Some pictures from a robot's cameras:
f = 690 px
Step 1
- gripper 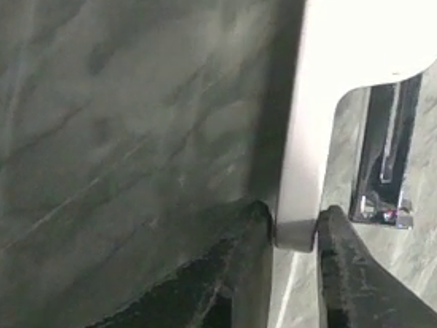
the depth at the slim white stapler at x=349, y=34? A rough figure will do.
around 120 millimetres

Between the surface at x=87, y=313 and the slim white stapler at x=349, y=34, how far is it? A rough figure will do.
around 69 millimetres

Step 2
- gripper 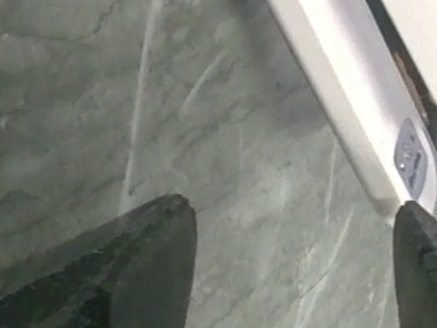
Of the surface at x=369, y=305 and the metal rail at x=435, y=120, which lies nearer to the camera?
the metal rail at x=435, y=120

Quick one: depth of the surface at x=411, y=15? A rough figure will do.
around 125 millimetres

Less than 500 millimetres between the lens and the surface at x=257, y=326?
yes

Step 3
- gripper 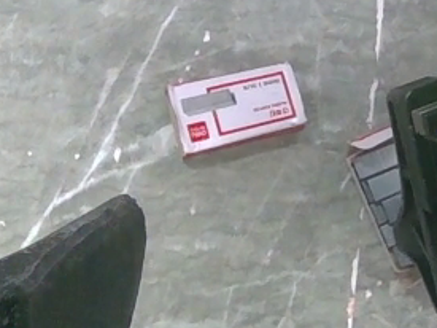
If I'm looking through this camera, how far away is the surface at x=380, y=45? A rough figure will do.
around 403 millimetres

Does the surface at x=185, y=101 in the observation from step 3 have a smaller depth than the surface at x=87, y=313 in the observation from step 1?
no

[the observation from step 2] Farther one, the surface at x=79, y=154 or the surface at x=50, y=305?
the surface at x=79, y=154

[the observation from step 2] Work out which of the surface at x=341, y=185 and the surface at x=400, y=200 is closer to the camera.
the surface at x=400, y=200

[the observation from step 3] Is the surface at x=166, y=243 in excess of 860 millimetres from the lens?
no

